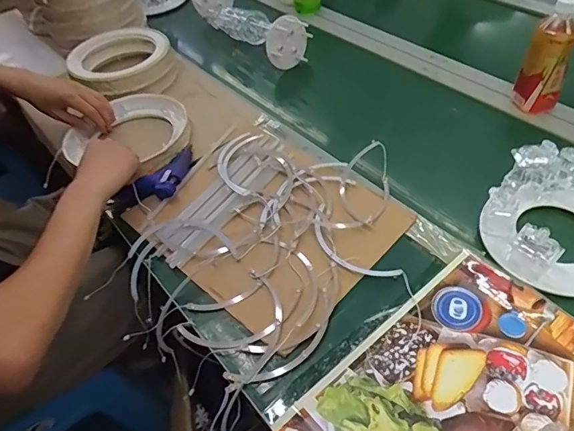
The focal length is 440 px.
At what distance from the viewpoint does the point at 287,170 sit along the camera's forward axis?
703 mm

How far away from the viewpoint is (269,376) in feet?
1.616

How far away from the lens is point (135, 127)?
86.5 centimetres

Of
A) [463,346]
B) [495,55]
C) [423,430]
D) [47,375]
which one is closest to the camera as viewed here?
[423,430]

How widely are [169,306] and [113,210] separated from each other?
21.0 cm

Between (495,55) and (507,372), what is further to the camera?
(495,55)

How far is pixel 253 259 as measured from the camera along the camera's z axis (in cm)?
60.0

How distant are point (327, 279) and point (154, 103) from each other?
51.2cm

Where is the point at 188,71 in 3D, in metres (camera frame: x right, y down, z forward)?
(-0.215, -0.316, 0.979)

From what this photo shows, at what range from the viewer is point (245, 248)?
2.008 feet

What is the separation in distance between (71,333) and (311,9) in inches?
34.53

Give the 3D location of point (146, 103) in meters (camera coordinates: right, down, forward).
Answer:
(-0.265, -0.212, 0.850)

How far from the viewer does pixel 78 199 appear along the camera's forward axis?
0.576m

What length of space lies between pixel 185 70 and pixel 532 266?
31.11 inches

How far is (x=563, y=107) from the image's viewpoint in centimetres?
72.7

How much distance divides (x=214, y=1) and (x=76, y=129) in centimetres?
55.2

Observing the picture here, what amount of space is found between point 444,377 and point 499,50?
5.331 feet

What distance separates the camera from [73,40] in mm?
1053

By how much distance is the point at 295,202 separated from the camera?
65.1cm

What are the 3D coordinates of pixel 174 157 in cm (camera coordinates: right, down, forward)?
(-18.6, -9.6, 73.8)

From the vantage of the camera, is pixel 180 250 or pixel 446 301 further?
pixel 180 250

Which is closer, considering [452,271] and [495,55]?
[452,271]

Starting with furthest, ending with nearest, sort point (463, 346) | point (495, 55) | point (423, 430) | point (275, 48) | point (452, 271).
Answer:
1. point (495, 55)
2. point (275, 48)
3. point (452, 271)
4. point (463, 346)
5. point (423, 430)
